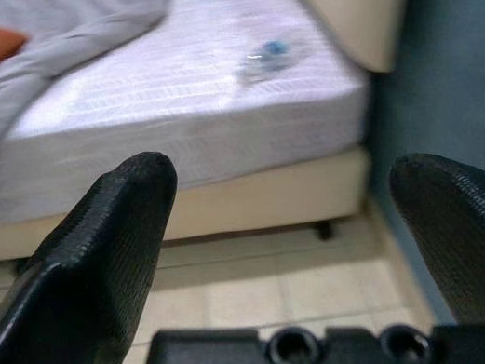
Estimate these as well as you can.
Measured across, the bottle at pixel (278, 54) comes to 6.7 cm.
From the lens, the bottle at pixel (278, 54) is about 80.3 cm away.
